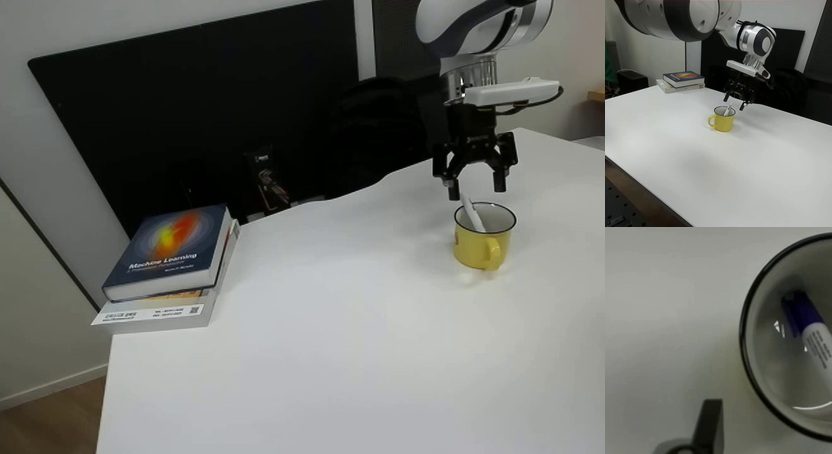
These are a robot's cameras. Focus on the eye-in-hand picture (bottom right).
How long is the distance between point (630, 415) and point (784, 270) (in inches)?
5.19

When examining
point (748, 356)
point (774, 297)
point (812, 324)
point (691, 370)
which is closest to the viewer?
point (748, 356)

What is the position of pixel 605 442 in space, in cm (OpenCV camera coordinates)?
(-6.8, 6.3, 25.4)

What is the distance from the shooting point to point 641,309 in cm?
26.7

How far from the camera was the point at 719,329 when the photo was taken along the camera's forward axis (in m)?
0.27

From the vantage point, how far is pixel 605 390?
0.848 feet

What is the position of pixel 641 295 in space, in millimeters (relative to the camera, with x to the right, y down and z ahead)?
(-48, -28, 268)

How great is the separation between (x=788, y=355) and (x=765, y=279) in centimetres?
9.0

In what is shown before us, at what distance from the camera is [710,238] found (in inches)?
10.82

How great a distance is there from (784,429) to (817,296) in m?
0.09

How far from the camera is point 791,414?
17.4 centimetres

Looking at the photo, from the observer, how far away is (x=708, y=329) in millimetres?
266

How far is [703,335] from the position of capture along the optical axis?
26.5cm

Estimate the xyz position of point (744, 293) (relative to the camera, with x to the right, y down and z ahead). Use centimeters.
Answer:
(1.8, -3.1, 27.1)

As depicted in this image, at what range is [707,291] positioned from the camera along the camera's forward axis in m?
0.27

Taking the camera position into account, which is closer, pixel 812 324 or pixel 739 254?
pixel 812 324

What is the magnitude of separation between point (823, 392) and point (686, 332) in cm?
9.6

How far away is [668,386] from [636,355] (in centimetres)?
2.8

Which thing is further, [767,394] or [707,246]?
[707,246]

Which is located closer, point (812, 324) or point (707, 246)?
point (812, 324)

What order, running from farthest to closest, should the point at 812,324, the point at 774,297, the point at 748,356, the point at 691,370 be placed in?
1. the point at 691,370
2. the point at 774,297
3. the point at 812,324
4. the point at 748,356

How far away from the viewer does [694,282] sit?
0.27 meters

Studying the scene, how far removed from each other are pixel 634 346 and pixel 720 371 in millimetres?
56
